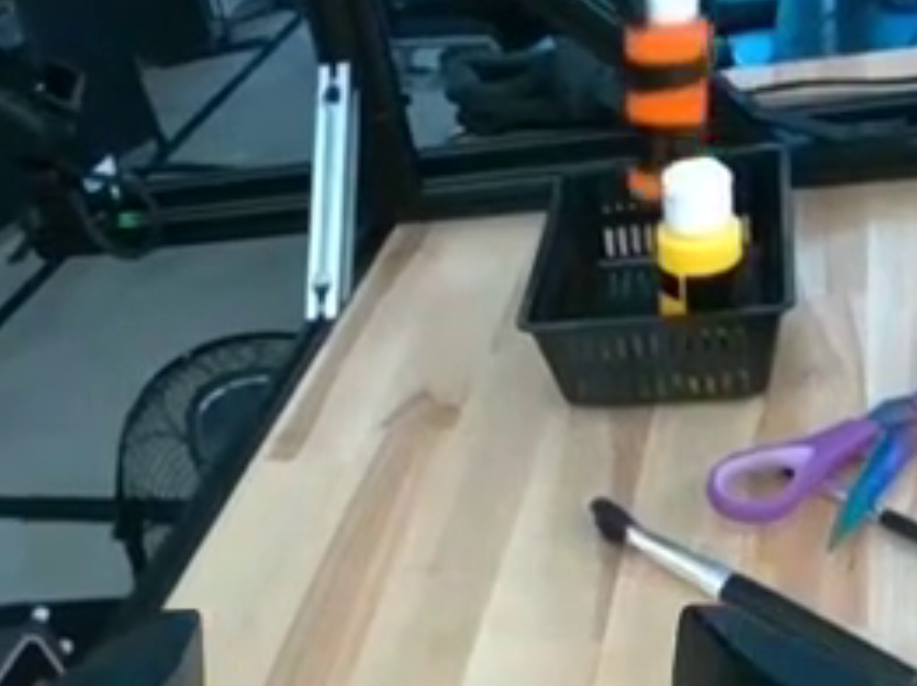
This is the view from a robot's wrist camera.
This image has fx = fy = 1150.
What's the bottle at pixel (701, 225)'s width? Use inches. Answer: 1.4 in
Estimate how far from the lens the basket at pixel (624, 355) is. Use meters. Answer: 0.484 m
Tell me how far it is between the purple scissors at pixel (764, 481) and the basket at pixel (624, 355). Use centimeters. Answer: 8.0 cm
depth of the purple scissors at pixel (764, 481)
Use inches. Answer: 17.5 in
